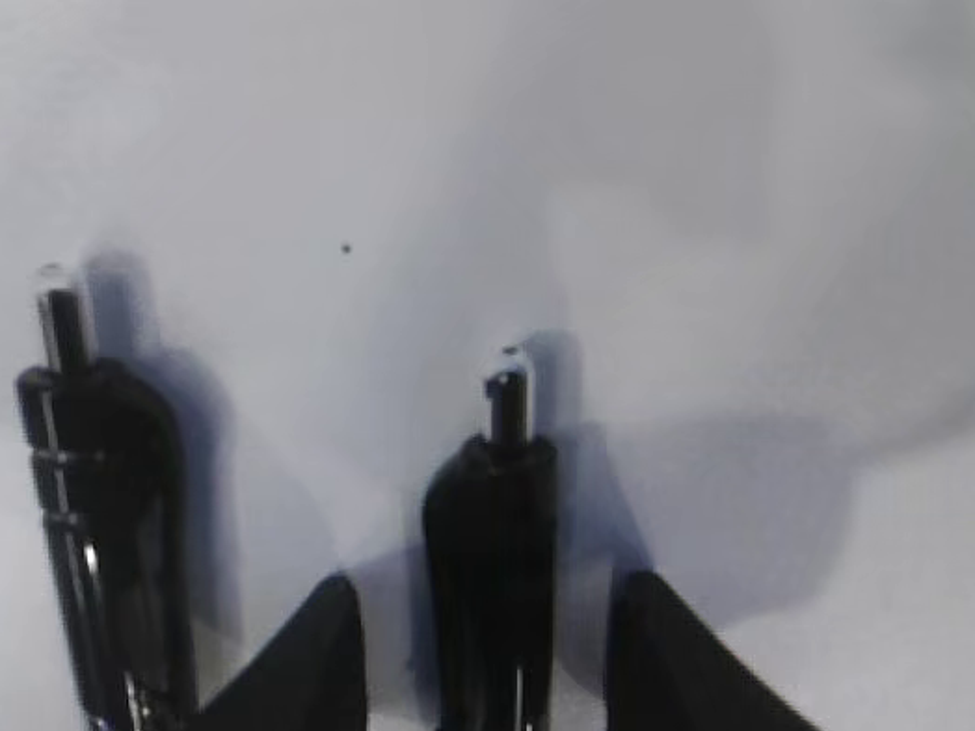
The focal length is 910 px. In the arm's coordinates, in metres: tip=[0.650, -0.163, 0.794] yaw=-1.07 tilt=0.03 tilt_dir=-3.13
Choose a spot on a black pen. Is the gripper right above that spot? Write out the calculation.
Black pen: at (490, 516)
Where the gripper would land: (482, 602)
Gap right in the image ≈ 0.002 m
Gap up in the image ≈ 0.020 m
Image right, in the arm's axes = (cos(yaw), sin(yaw)) = (cos(-1.07), sin(-1.07)) = (0.480, -0.877)
Image up, in the arm's axes = (-sin(yaw), cos(yaw)) = (0.877, 0.480)
Move = gap right × image right + gap up × image up = 0.002 × (0.480, -0.877) + 0.020 × (0.877, 0.480) = (0.018, 0.008) m
Goal = tip + move = (0.650, -0.163) + (0.018, 0.008) = (0.668, -0.155) m
Length of the move = √(0.018² + 0.008²) = 0.01970 m
Lined up (within 0.02 m)? 0.01970 < 0.02, so yes
